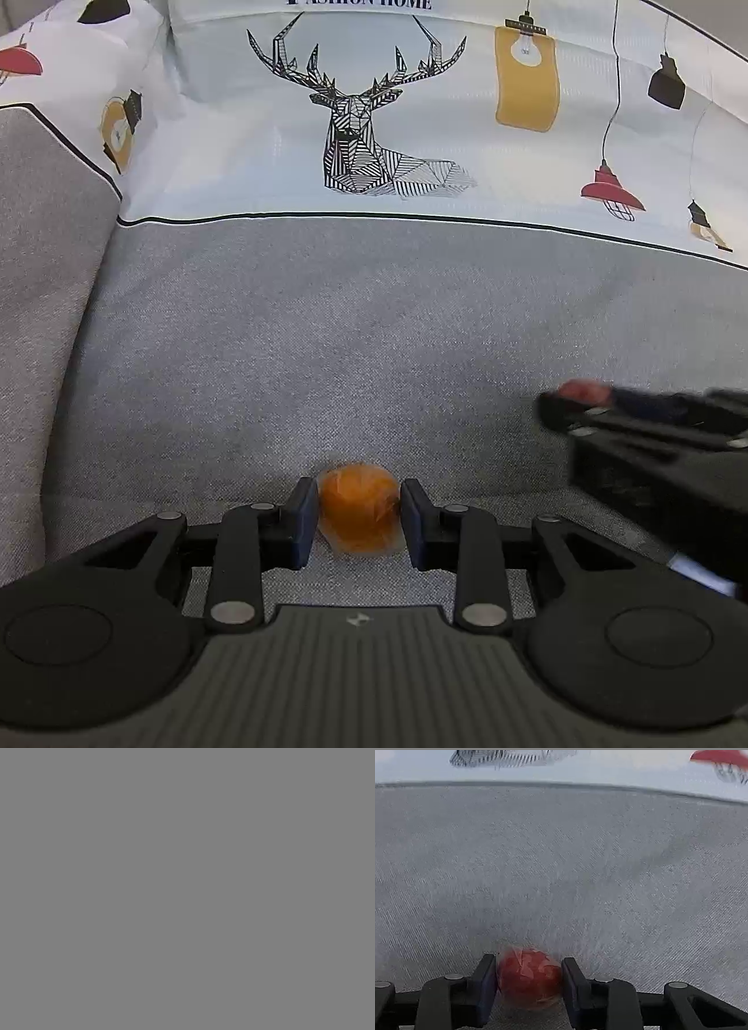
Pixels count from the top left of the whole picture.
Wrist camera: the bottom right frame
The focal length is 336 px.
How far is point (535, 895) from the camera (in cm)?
20.8
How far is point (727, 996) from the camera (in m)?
0.154
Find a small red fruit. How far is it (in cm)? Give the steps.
Pixel: (529, 977)
Endpoints: (529, 948), (529, 1009)
Span in pixels = 1009 - 948 = 61 px
Physical span ≈ 2.6 cm
Depth = focal length × physical span / span in pixels = 336 × 2.6 / 61 = 14.3 cm
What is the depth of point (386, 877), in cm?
22.9
